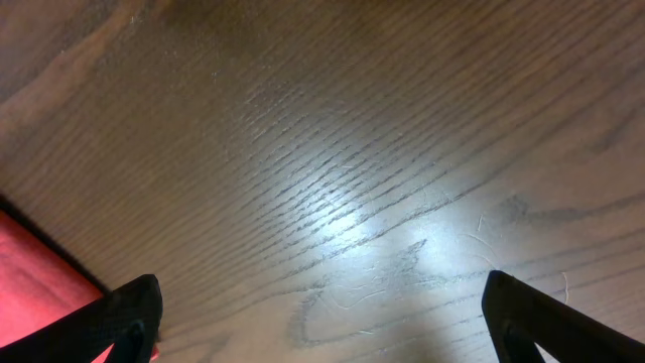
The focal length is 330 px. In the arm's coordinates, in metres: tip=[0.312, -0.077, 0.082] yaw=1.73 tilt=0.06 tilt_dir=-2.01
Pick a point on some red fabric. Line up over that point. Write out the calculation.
Red fabric: at (45, 290)
Going straight down, the gripper lands at: (328, 177)
Offset right in the picture ≈ -0.191 m
Offset up in the picture ≈ -0.086 m
Picture right, in the arm's axes = (cos(yaw), sin(yaw)) = (cos(1.73), sin(1.73)) = (-0.159, 0.987)
Picture up, in the arm's axes = (-sin(yaw), cos(yaw)) = (-0.987, -0.159)
Move = offset right × picture right + offset up × picture up = -0.191 × (-0.159, 0.987) + (-0.086) × (-0.987, -0.159) = (0.115, -0.175) m
Goal = tip + move = (0.312, -0.077) + (0.115, -0.175) = (0.427, -0.252) m
Length of the move = √(0.115² + (-0.175)²) = 0.209 m
Lined up to begin with (within 0.02 m)? 0.209 ≥ 0.02, so no
